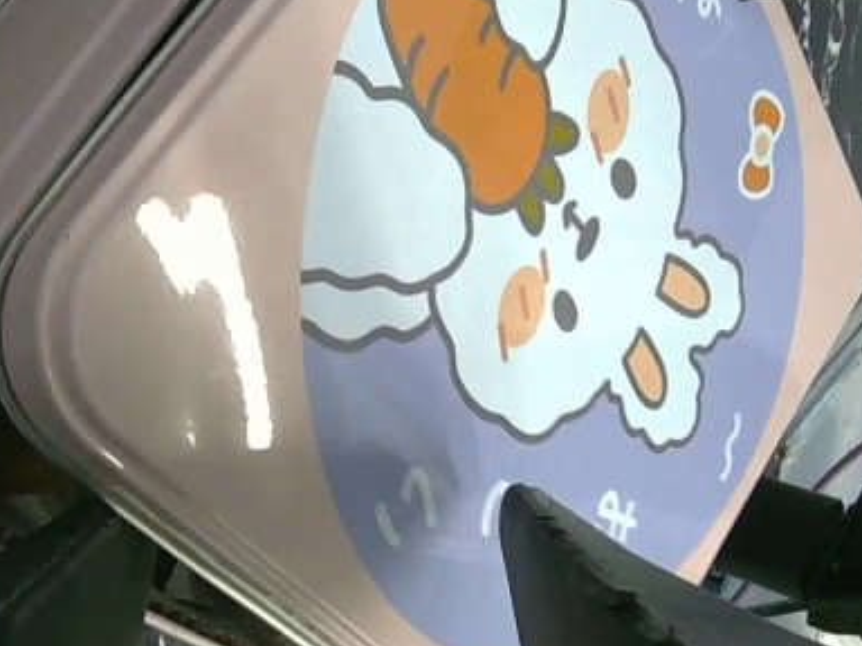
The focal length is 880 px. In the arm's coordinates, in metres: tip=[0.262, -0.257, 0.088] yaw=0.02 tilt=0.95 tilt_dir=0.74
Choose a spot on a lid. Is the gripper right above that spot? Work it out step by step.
Lid: at (477, 205)
Going straight down, the gripper lands at: (331, 505)
Gap right in the picture ~ 0.029 m
Gap up in the picture ~ 0.048 m
Picture right, in the arm's axes = (cos(yaw), sin(yaw)) = (cos(0.02), sin(0.02)) = (1.000, 0.020)
Picture up, in the arm's axes = (-sin(yaw), cos(yaw)) = (-0.020, 1.000)
Move = gap right * picture right + gap up * picture up = 0.029 * (1.000, 0.020) + 0.048 * (-0.020, 1.000) = (0.028, 0.049) m
Goal = tip + move = (0.262, -0.257) + (0.028, 0.049) = (0.290, -0.208) m
Distance to move = sqrt(0.028**2 + 0.049**2) = 0.056 m
Lined up (within 0.02 m)? 0.056 >= 0.02, so no
